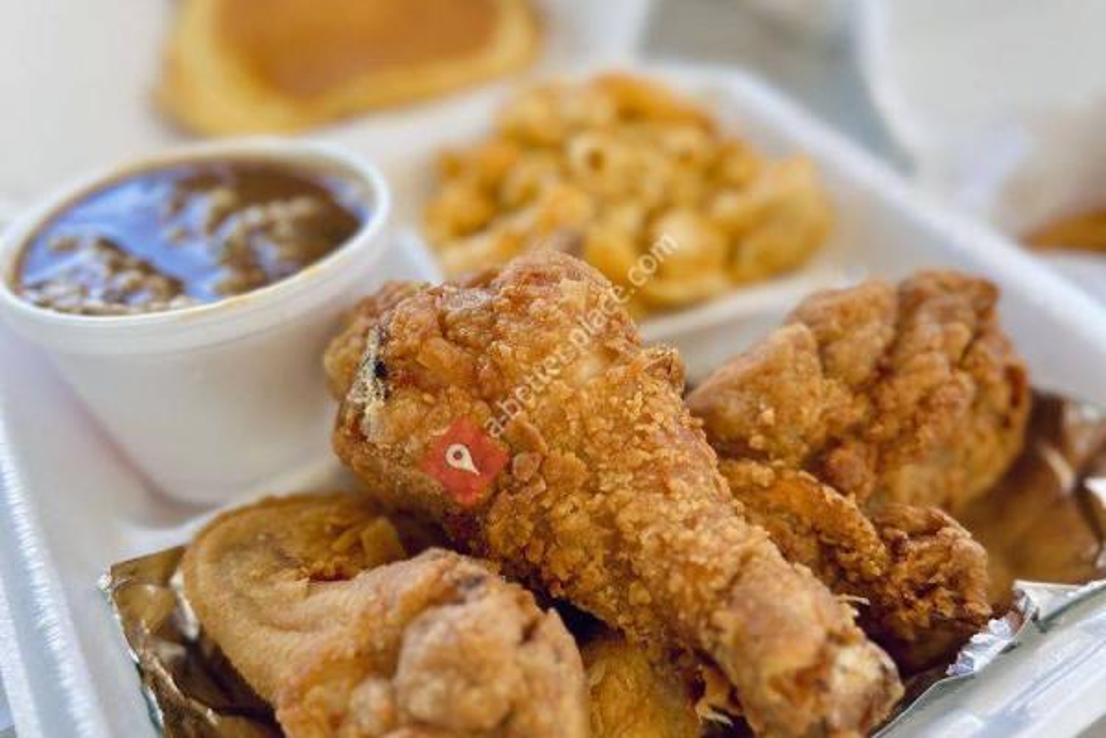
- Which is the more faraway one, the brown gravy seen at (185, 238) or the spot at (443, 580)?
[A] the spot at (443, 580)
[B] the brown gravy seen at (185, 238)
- B
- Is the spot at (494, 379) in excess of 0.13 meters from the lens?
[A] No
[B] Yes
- B
